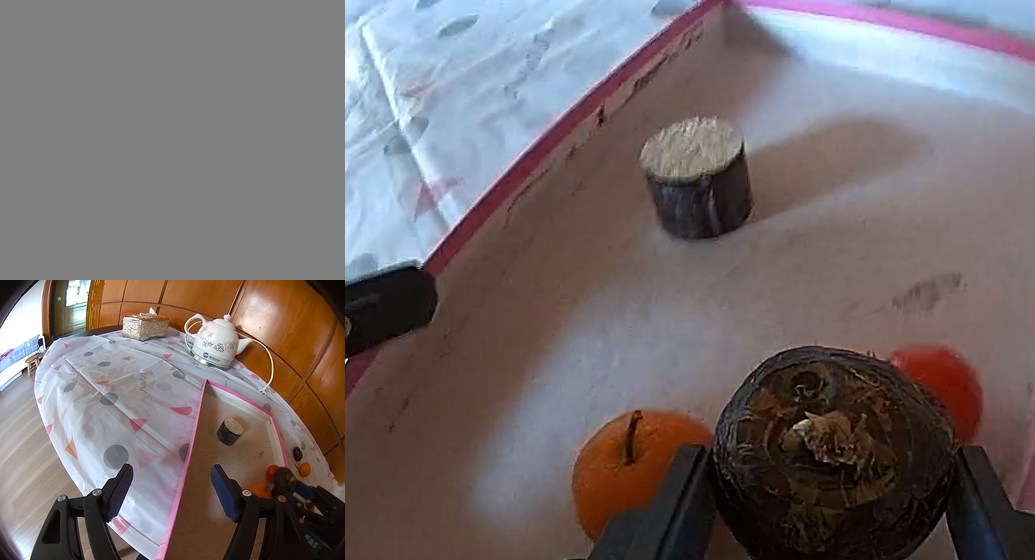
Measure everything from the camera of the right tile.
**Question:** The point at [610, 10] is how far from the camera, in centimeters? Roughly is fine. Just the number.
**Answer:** 34

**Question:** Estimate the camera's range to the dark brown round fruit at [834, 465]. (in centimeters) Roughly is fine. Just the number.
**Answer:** 10

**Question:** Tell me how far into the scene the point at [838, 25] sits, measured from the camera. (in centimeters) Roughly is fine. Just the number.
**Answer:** 24

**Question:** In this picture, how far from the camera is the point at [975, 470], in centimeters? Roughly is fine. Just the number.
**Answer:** 9

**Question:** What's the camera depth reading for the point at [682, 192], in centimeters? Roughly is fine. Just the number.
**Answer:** 19

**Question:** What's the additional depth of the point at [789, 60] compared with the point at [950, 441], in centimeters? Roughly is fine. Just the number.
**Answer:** 16

